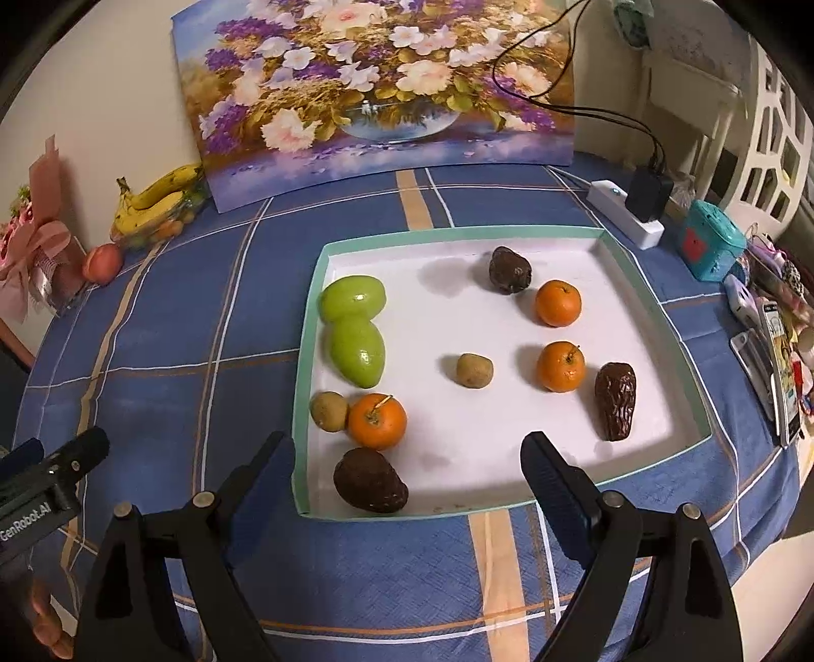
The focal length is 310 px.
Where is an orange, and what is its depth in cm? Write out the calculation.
Pixel: (377, 419)
Edges: (347, 416), (406, 427)
Size in pixels = √((406 − 347)² + (427 − 416)²) = 60 px
Actual size ≈ 3.6 cm
Depth = focal length × actual size ÷ size in pixels = 310 × 3.6 ÷ 60 = 18.6 cm
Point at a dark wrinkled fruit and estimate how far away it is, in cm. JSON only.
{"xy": [366, 479], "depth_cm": 16.1}
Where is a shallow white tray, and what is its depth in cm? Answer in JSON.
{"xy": [456, 458], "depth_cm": 18.9}
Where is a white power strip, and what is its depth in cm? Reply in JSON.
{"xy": [606, 196], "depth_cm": 31.4}
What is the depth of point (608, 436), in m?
0.176
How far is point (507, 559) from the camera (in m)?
0.151
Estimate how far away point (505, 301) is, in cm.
25.5
